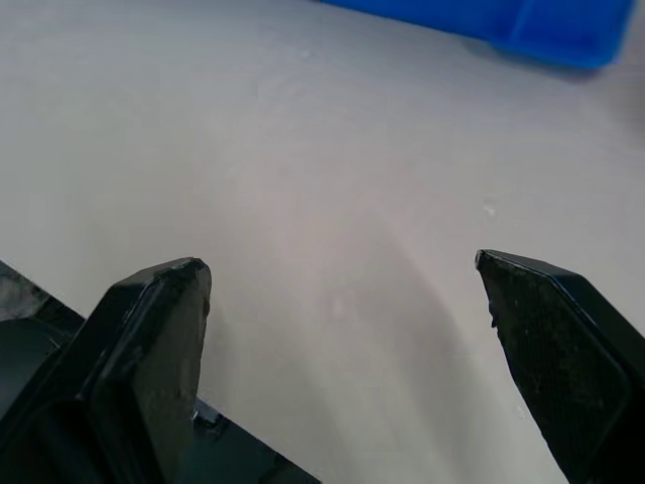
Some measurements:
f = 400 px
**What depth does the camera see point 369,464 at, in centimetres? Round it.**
about 12 centimetres

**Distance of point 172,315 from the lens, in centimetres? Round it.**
about 7 centimetres

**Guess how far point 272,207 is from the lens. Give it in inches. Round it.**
about 6 inches

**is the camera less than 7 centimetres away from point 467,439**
no

